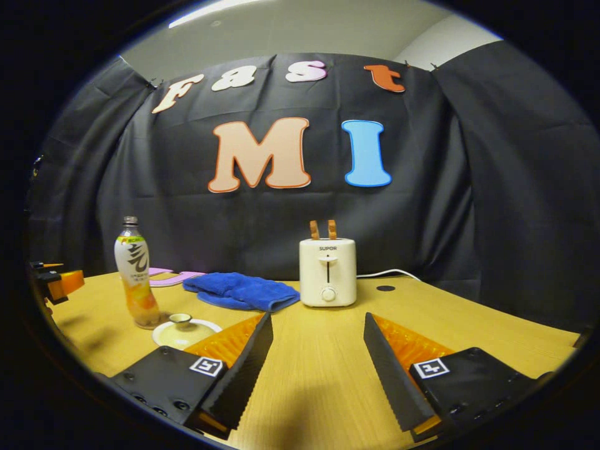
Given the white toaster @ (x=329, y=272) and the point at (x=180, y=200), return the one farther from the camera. The point at (x=180, y=200).
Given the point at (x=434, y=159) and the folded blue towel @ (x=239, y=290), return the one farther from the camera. The point at (x=434, y=159).
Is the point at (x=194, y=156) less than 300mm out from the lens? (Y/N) N.
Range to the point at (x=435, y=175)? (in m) Approx. 0.58m.
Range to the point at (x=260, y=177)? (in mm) Approx. 684mm.
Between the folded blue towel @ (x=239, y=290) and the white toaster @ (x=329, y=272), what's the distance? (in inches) Approx. 9in.
